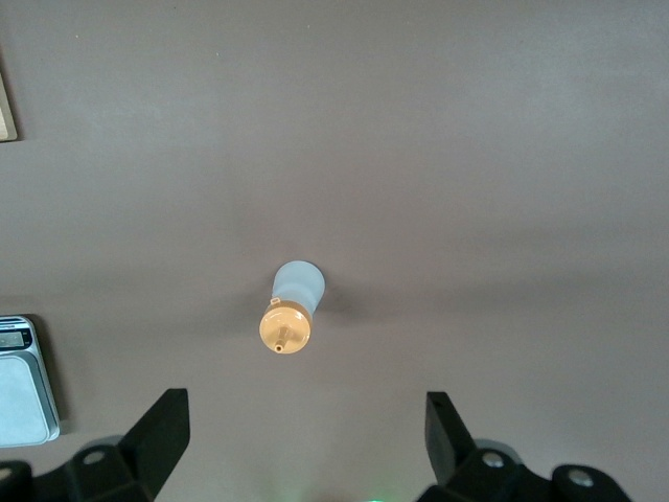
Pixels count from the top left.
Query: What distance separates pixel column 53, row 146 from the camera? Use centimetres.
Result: Its depth is about 53.1 centimetres.
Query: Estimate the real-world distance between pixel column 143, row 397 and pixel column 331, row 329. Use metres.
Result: roughly 0.312 metres
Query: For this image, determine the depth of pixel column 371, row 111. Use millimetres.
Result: Somewhere near 515 millimetres.
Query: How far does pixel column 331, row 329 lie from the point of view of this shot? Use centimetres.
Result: Around 58.7 centimetres.
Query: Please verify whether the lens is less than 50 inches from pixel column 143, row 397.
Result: Yep.
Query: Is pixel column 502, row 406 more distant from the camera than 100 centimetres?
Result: Nope.
